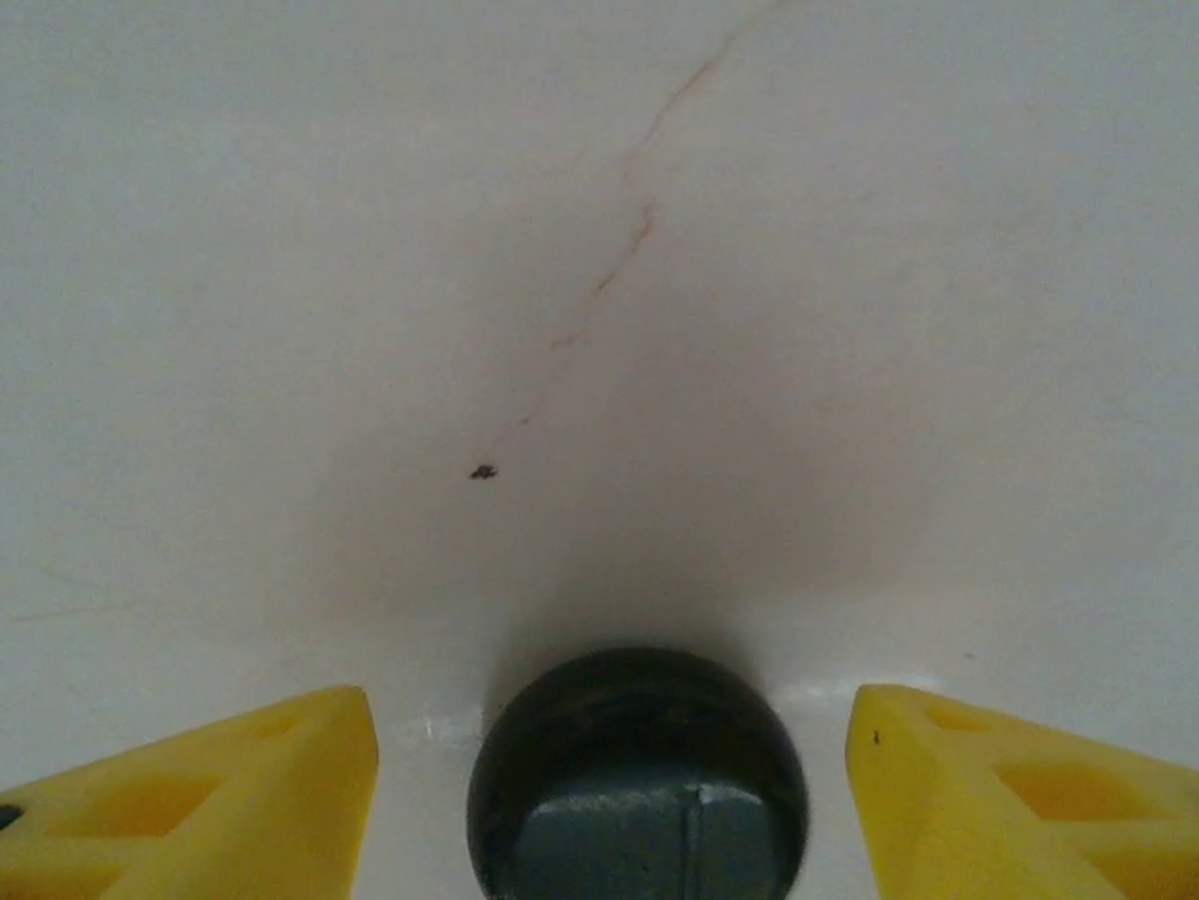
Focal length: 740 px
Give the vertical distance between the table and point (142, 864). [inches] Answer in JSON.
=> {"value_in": 2.1}
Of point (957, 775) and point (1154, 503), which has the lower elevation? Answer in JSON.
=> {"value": "point (1154, 503)"}
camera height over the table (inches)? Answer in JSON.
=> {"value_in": 4.1}
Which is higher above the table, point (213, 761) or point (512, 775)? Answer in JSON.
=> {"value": "point (213, 761)"}
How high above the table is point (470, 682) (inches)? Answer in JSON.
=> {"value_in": 0.0}
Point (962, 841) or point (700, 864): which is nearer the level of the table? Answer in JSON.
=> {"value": "point (700, 864)"}
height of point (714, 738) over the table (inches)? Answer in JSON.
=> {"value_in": 0.7}
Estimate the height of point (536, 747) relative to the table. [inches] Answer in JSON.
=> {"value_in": 0.6}
